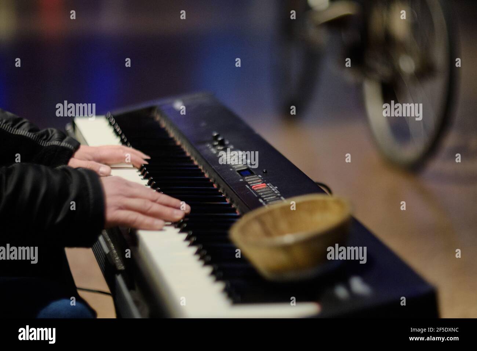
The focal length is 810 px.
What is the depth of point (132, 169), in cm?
185.5
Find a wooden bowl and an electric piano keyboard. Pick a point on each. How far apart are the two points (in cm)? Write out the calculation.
Wooden bowl: pixel (292, 236), depth ≈ 133.6 cm
Electric piano keyboard: pixel (216, 205), depth ≈ 164.9 cm
Difference across the image ≈ 13.9 cm
Depth difference = 164.9 - 133.6 = 31.3 cm
Distance = √(difference across the image² + depth difference²) = √(13.9² + 31.3²) = 34.2 cm
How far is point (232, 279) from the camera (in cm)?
139.5
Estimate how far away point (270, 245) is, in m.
1.315
